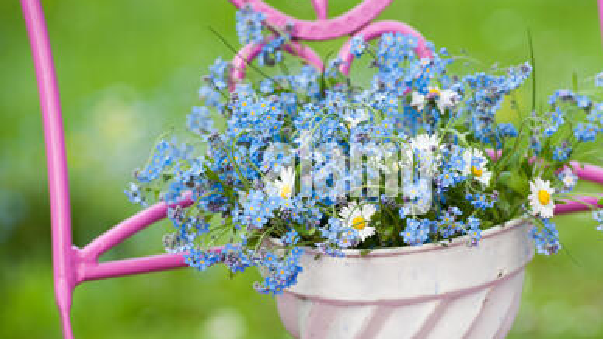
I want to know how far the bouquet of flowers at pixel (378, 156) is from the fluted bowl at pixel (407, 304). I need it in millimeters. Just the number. 103
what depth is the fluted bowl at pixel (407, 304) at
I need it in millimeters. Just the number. 978
